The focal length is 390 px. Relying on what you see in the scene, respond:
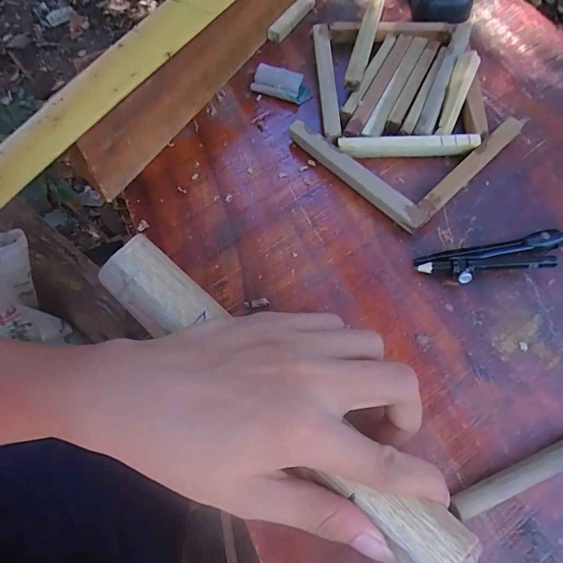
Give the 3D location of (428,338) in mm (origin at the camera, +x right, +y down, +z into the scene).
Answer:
(88, 34, 236)

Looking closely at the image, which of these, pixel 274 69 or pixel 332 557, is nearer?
pixel 332 557

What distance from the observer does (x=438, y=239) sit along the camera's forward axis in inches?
10.42

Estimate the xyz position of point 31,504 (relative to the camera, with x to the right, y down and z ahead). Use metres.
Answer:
(-0.247, 0.220, 0.388)

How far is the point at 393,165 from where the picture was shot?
294 mm

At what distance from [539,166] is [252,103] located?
0.744ft

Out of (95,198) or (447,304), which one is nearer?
(447,304)

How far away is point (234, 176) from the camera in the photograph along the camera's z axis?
0.294m

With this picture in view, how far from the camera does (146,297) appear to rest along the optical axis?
0.766ft

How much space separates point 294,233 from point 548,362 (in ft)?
0.564

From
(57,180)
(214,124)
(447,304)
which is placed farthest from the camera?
(57,180)

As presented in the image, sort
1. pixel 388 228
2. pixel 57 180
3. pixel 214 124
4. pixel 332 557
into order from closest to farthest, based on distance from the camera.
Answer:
pixel 332 557
pixel 388 228
pixel 214 124
pixel 57 180

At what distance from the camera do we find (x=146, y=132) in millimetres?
288

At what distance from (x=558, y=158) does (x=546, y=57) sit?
0.118 meters

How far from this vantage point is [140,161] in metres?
0.295

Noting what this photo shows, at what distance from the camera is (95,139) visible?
0.823ft

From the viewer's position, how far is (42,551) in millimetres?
354

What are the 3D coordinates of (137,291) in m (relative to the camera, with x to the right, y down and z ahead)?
(-0.087, 0.006, 0.236)

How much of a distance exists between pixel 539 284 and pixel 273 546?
21.8cm

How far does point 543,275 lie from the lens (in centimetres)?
25.0

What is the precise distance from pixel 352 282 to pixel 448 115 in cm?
15.6

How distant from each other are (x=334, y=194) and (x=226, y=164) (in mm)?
86

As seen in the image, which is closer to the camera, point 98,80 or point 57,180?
point 98,80
